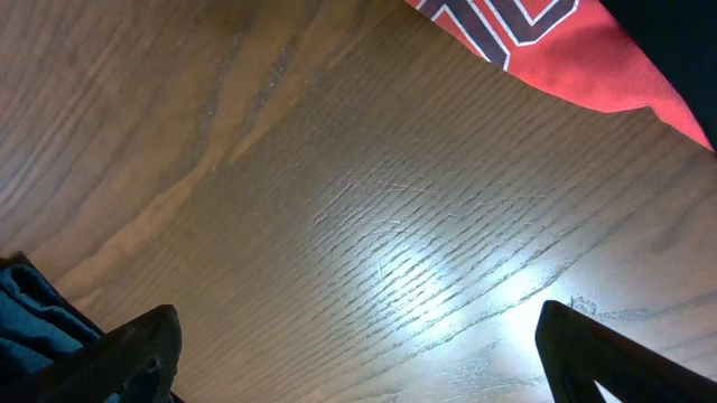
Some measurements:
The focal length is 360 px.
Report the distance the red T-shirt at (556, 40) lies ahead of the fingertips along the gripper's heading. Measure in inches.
3.8
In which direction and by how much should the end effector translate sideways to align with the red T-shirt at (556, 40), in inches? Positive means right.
3.4
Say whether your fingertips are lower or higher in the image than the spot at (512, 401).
higher
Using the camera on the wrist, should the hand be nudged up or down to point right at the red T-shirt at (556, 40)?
up
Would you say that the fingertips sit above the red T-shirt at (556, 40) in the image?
no
